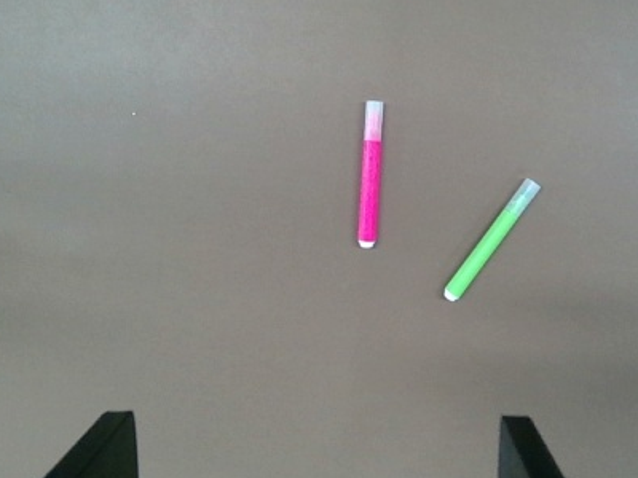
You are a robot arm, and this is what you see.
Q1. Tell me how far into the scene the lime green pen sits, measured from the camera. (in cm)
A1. 55.6 centimetres

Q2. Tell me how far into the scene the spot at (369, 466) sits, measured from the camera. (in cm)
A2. 61.3 centimetres

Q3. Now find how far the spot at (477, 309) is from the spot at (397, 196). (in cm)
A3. 13.1 centimetres

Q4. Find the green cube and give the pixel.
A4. Green cube not visible

